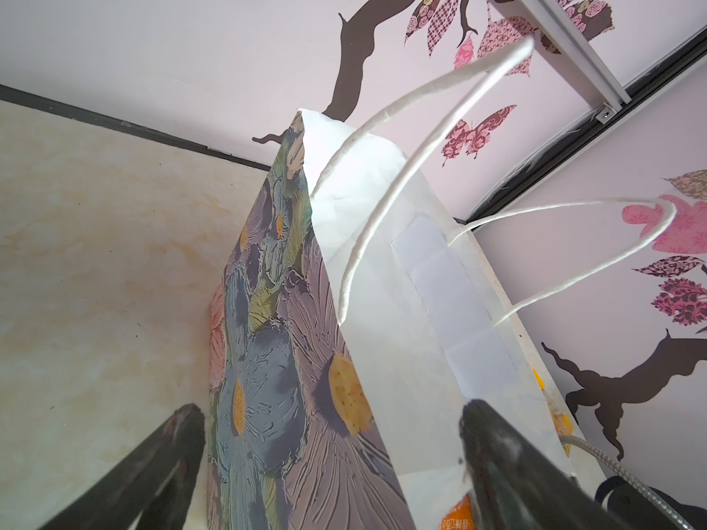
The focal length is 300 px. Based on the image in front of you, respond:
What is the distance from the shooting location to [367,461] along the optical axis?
107 millimetres

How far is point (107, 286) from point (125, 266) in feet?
0.095

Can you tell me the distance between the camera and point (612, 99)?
0.692m

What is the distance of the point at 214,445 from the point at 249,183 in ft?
1.234

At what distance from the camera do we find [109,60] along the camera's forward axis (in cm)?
38.0

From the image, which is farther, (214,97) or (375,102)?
(375,102)

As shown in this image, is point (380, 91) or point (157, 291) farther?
point (380, 91)

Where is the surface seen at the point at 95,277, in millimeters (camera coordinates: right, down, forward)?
(-282, 13, 308)

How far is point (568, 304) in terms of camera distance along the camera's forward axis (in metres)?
0.799

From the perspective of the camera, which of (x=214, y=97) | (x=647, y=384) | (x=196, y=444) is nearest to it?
(x=196, y=444)

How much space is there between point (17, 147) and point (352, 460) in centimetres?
49.0

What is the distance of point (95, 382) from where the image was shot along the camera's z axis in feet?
0.883

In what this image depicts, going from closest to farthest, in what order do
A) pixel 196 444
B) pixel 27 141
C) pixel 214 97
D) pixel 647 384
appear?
pixel 196 444 → pixel 27 141 → pixel 214 97 → pixel 647 384

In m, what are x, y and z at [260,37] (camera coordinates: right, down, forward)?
(-0.137, -0.313, 0.423)

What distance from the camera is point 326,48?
46.6 cm

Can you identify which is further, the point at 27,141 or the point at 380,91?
the point at 380,91

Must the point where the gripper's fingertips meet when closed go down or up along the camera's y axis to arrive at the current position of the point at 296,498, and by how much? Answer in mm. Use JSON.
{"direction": "down", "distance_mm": 58}

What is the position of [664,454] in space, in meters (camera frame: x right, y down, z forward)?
(0.617, 0.353, 0.656)

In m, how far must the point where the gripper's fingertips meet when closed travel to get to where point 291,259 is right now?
0.094

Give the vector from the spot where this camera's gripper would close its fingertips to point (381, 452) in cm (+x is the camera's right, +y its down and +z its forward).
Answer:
(1.6, 1.0, 0.8)

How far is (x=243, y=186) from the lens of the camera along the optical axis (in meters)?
0.497

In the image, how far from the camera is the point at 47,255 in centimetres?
29.2

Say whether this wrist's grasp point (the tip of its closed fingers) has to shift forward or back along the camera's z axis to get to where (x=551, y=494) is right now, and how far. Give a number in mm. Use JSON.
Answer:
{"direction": "back", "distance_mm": 30}

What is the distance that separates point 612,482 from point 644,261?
562 mm

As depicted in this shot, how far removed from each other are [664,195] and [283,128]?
804 mm

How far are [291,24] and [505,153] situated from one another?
626 millimetres

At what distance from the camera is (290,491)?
0.495 ft
